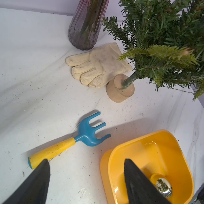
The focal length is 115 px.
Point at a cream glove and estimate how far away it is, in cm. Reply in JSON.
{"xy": [98, 65], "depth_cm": 39.6}
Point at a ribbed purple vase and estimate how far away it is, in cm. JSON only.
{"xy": [87, 26], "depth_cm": 34.4}
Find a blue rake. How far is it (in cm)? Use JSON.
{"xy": [87, 133], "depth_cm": 28.9}
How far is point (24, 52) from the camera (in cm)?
32.7
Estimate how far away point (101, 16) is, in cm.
32.8
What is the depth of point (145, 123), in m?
0.40
